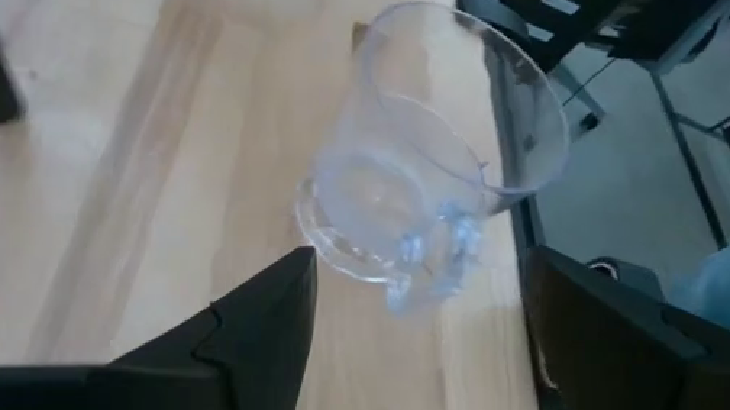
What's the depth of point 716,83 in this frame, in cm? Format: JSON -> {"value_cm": 243.1}
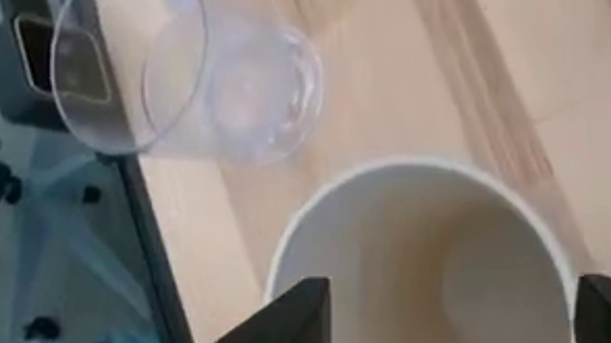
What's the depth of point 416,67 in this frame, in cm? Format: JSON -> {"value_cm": 27.6}
